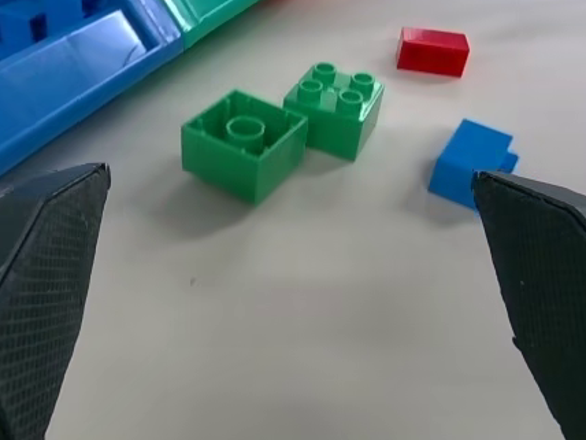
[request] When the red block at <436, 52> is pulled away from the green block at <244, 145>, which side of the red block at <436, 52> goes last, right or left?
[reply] left
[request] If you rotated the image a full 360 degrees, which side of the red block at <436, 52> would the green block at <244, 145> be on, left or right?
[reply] left
